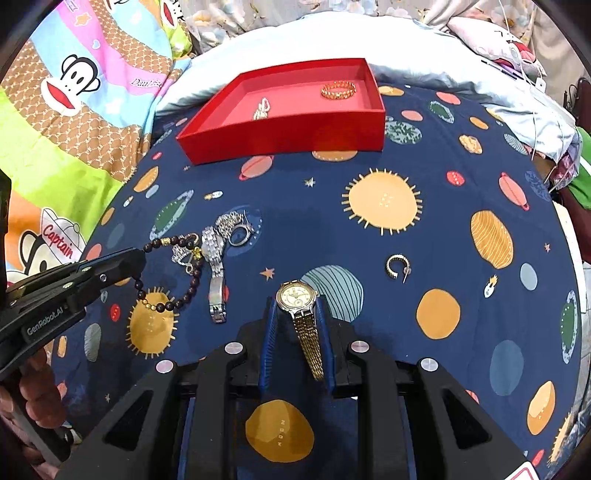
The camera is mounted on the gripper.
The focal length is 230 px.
1. Quick sanity check: the spot at pixel [245, 426] more than 7.4 centimeters out from the camera? Answer in JSON.
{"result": true}
2. Quick sanity check: the spot at pixel [109, 238] more than 10 centimeters out from the camera? Answer in JSON.
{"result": true}
3. Quick sanity check: the spot at pixel [153, 202] more than 55 centimeters out from the camera? Answer in JSON.
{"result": false}
4. Quick sanity check: the spot at pixel [376, 370] more than 3 centimeters out from the camera? Answer in JSON.
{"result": true}
5. Quick sanity check: the spot at pixel [256, 128] more than 30 centimeters out from the camera? Answer in JSON.
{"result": false}
6. Quick sanity check: the spot at pixel [197, 253] more than 40 centimeters out from the camera? Answer in JSON.
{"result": false}
7. Say the depth of the spot at pixel [331, 390]. In centimeters, please. Round it. Answer in JSON.
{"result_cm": 6}
